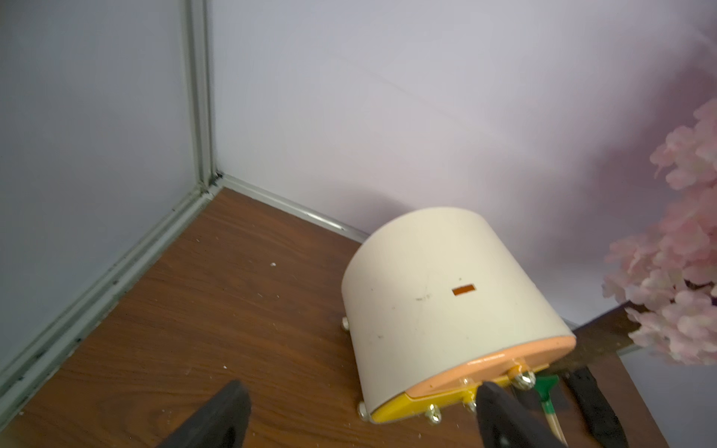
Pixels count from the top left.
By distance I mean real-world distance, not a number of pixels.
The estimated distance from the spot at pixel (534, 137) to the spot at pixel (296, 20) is 16.2 inches.
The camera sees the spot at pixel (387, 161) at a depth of 19.1 inches.
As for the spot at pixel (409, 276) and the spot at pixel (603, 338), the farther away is the spot at pixel (603, 338).
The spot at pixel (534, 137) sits 16.4 inches from the camera.
